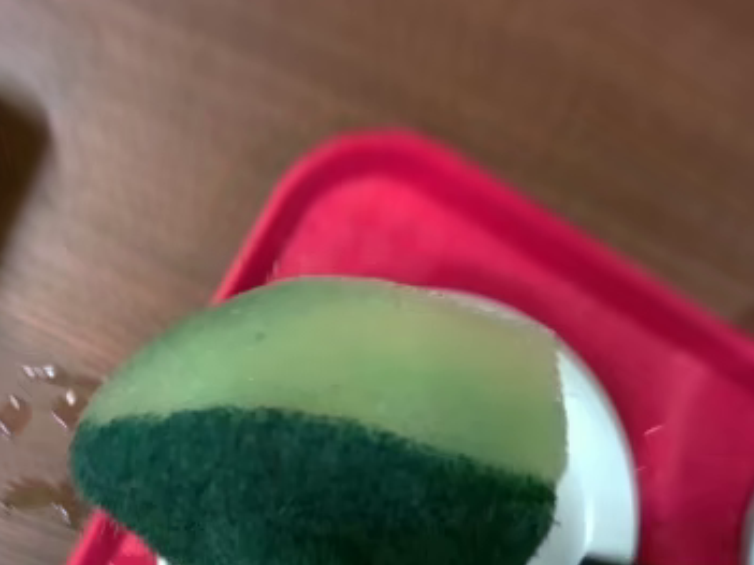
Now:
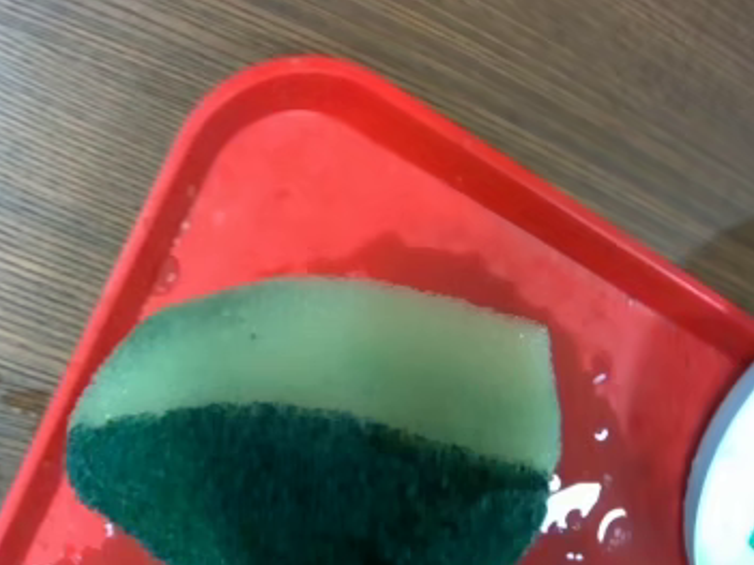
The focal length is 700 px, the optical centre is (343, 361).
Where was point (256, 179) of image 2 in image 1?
[337, 232]
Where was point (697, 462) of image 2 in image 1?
[750, 514]
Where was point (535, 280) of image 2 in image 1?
[585, 330]
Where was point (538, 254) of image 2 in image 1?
[587, 307]
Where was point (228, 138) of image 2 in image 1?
[315, 198]
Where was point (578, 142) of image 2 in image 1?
[625, 210]
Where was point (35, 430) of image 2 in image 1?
hidden
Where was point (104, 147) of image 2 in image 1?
[215, 203]
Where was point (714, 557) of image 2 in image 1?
out of view
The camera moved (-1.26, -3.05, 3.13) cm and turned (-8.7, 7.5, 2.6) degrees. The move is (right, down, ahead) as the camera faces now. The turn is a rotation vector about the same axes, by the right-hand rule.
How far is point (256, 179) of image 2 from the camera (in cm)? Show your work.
Match in image 1: (337, 232)
Lens distortion: small
Without the rotation = (337, 232) rotated by (8.7, -7.5, -2.6) degrees = (234, 118)
Disparity in y = 118 − 179 = -61 px
Pixels from centre = 118 − 361 = -243 px
Depth = (focal length × move down − pixels from centre × move ahead) / disparity = (700 × (-3.05) − (-243) × 3.13) / (-61) = (-2135 − (-760.59)) / (-61) = -1374.41 / (-61) = 22.5 cm
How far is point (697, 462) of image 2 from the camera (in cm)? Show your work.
Match in image 1: (750, 514)
Lens distortion: small
Without the rotation = (750, 514) rotated by (8.7, -7.5, -2.6) degrees = (633, 384)
Disparity in y = 384 − 462 = -78 px
Pixels from centre = 384 − 361 = 23 px
Depth = (focal length × move down − pixels from centre × move ahead) / disparity = (700 × (-3.05) − 23 × 3.13) / (-78) = (-2135 − 71.99) / (-78) = -2206.99 / (-78) = 28.3 cm
